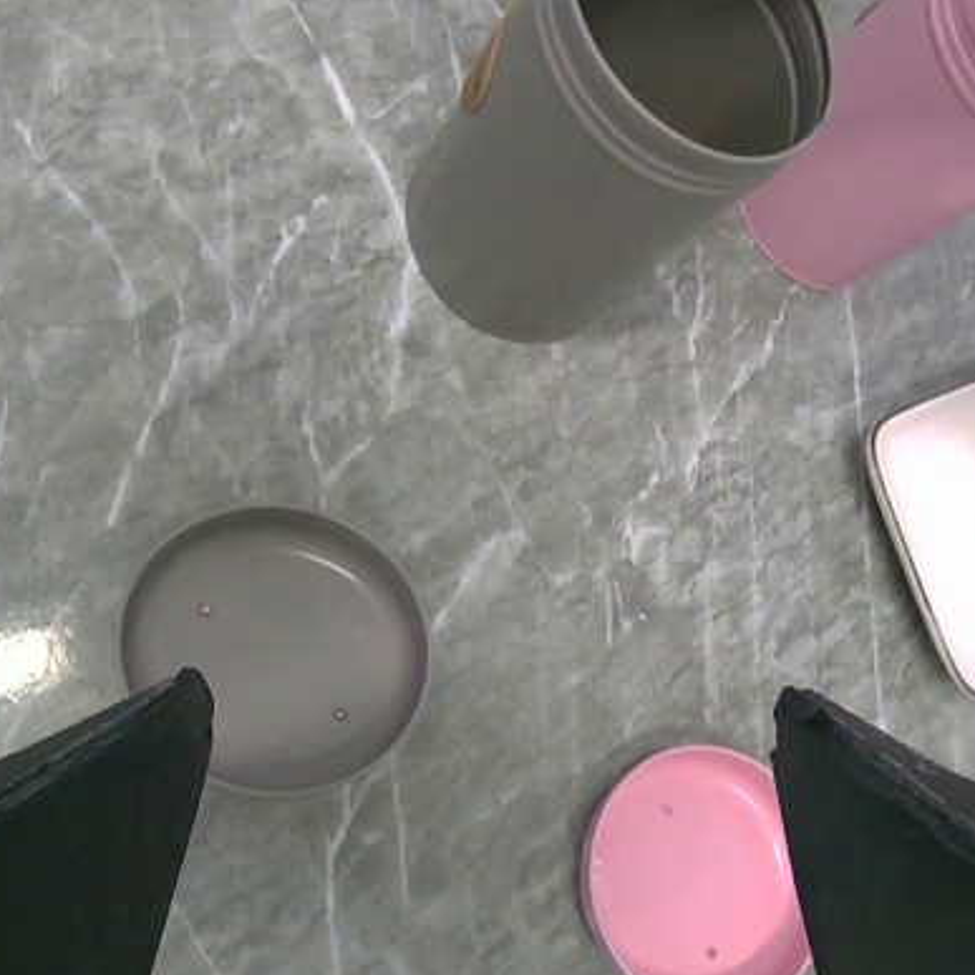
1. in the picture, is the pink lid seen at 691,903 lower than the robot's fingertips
yes
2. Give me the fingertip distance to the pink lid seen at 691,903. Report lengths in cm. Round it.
32
